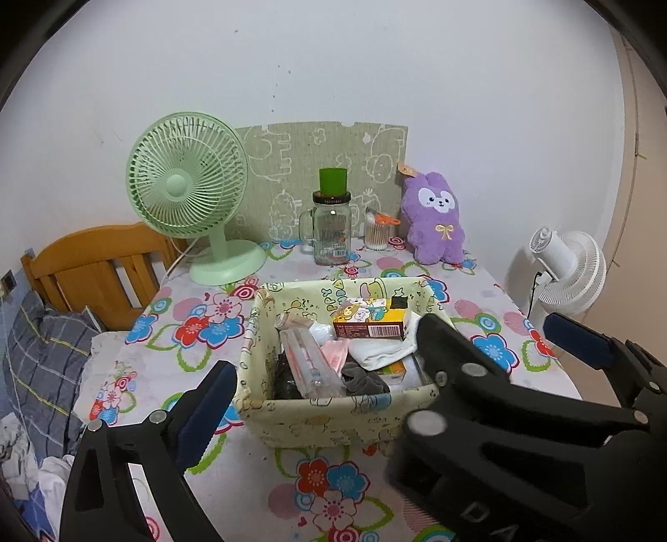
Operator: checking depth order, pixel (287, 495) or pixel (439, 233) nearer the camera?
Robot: pixel (287, 495)
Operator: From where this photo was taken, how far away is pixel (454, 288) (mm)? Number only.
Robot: 453
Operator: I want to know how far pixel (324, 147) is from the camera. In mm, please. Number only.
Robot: 510
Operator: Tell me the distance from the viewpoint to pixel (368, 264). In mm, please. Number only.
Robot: 519
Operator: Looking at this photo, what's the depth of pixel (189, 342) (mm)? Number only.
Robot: 336
